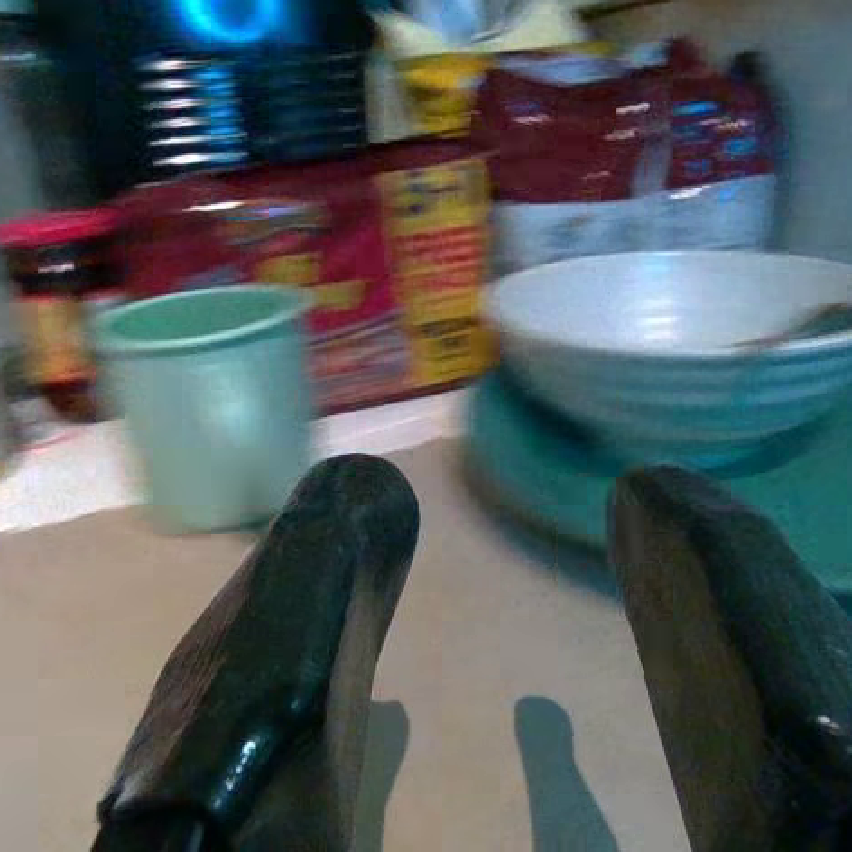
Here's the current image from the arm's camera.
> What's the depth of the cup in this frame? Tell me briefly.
26.2 centimeters.
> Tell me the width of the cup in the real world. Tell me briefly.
Roughly 7.6 centimeters.
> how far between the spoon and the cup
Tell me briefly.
Straight line: 25.1 centimeters.
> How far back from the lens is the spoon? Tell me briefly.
It's 31.1 centimeters away.
